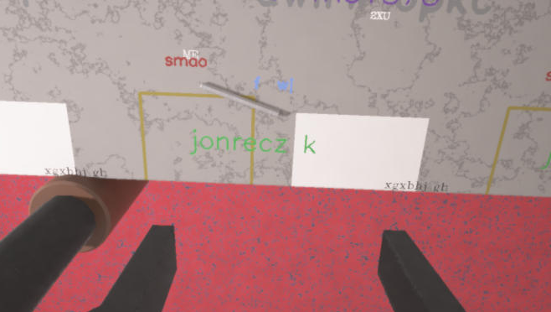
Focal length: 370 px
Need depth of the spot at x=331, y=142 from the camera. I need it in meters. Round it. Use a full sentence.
The range from the camera to the spot at x=331, y=142 is 0.39 meters.

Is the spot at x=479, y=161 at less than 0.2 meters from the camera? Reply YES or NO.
NO

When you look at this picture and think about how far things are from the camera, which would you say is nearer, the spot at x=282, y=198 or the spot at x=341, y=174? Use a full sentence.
Between the spot at x=282, y=198 and the spot at x=341, y=174, the lens is nearest to the spot at x=341, y=174.

